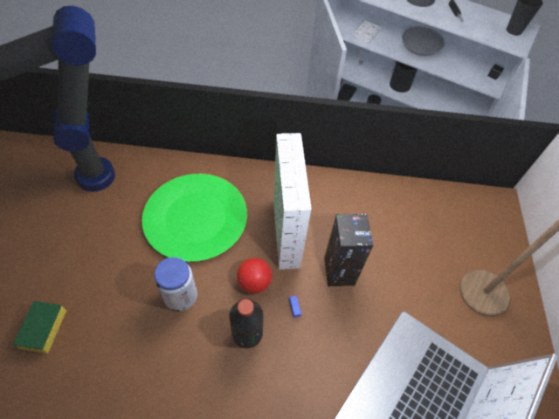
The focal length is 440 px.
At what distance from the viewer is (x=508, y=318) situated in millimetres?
1024

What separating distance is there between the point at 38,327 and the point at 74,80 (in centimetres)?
52.8

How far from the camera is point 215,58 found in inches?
107.60

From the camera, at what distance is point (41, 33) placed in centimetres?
83.1

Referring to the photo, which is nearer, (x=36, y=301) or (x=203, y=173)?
(x=36, y=301)

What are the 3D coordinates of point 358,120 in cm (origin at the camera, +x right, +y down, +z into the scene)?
(20.1, -22.8, 111.4)

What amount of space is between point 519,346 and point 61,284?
1063 mm

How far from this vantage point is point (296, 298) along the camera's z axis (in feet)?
3.324

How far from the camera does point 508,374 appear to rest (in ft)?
2.815

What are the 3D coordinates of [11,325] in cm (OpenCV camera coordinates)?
(-59.3, 25.7, 96.9)

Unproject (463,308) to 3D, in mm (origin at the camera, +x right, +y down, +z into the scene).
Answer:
(434, 234, 1033)

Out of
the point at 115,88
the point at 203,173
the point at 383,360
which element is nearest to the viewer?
the point at 383,360

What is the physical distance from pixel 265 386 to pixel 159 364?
0.231 m

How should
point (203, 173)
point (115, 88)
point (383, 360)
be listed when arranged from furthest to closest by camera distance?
point (203, 173)
point (115, 88)
point (383, 360)

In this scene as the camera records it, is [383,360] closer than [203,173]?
Yes

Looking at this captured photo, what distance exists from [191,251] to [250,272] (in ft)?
0.593

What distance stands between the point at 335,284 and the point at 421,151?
44.2cm

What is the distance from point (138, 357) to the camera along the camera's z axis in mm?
941

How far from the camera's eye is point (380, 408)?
2.933ft

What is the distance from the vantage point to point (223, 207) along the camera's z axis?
115.8cm

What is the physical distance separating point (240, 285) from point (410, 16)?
113.8 centimetres

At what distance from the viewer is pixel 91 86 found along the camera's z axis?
112.3 cm
